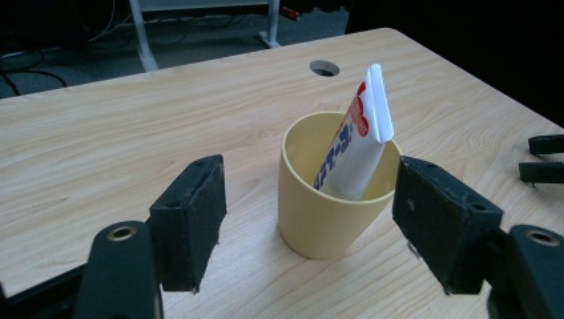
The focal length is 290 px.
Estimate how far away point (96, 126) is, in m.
0.320
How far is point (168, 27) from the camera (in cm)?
173.0
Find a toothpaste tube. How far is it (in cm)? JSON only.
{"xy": [357, 141], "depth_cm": 14.8}
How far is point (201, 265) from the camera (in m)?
0.078
